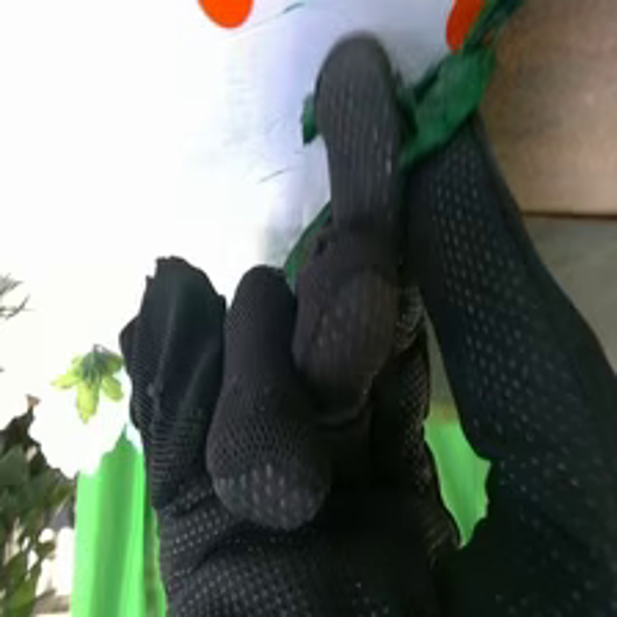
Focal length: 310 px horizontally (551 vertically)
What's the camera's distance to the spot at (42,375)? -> Roughly 21.6 cm from the viewpoint.
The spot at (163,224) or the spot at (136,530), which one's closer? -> Closer: the spot at (163,224)
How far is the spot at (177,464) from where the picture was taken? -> Approximately 7.9 cm.
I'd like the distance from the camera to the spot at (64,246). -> 14.1 cm.
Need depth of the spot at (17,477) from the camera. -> The depth is 223.9 cm.
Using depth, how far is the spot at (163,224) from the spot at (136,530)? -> approx 141.1 cm
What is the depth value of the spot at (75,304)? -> It's roughly 17.4 cm from the lens.
